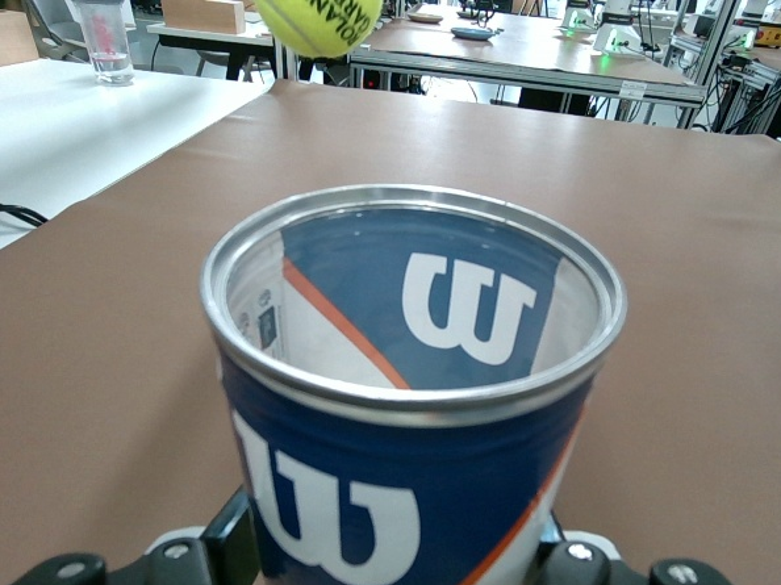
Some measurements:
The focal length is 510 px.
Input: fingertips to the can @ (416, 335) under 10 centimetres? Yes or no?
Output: yes
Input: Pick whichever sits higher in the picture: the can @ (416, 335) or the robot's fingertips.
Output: the can @ (416, 335)
